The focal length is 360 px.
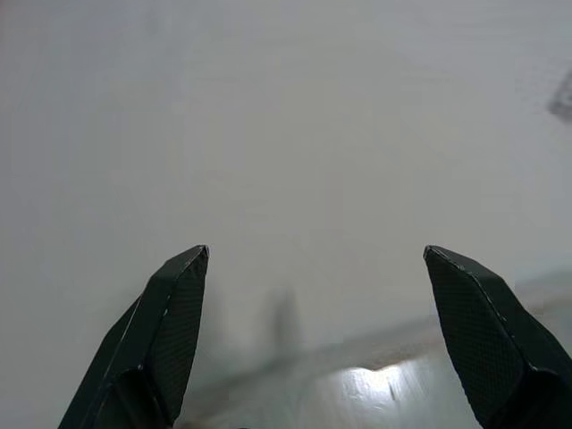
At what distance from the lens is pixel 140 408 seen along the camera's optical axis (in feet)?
0.23

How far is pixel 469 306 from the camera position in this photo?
8.2 cm

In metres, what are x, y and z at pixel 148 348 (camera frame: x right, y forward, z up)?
(-0.026, 0.067, -0.026)

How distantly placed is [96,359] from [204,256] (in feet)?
0.14

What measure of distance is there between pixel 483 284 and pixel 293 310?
21.9cm

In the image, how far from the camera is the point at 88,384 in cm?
6.2

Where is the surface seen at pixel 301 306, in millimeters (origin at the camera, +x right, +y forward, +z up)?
(12, 287, -77)

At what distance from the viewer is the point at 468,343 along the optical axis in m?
0.08

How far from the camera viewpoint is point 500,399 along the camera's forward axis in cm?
7.1

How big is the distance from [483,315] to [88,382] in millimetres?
77

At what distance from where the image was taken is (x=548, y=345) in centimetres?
6.6

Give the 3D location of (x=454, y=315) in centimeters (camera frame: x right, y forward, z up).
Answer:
(4.2, 9.1, -2.7)

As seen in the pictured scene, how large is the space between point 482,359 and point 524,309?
14mm

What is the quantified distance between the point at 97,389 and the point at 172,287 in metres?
0.02

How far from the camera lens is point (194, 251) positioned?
102mm

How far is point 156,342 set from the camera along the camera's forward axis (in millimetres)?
70

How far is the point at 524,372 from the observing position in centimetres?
6.3

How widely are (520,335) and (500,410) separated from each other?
16 millimetres
